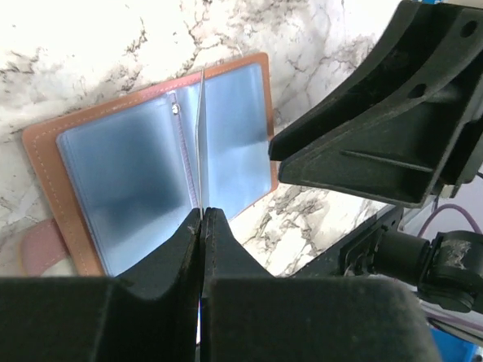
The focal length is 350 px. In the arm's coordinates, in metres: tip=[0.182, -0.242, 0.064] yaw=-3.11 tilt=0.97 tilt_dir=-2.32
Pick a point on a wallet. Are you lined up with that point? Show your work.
Wallet: at (156, 154)
Where the gripper would land if it went straight down: (139, 191)
Offset right in the image ≈ 0.012 m
Offset up in the image ≈ 0.018 m
Image right, in the arm's axes = (cos(yaw), sin(yaw)) = (cos(-3.11), sin(-3.11)) = (-1.000, -0.032)
Image up, in the arm's axes = (-sin(yaw), cos(yaw)) = (0.032, -1.000)
Move = offset right × image right + offset up × image up = 0.012 × (-1.000, -0.032) + 0.018 × (0.032, -1.000) = (-0.011, -0.018) m
New position = tip + move = (0.182, -0.242) + (-0.011, -0.018) = (0.171, -0.260) m
Length of the move = √((-0.011)² + (-0.018)²) = 0.021 m
Lined up (within 0.02 m)? 0.021 ≥ 0.02, so no
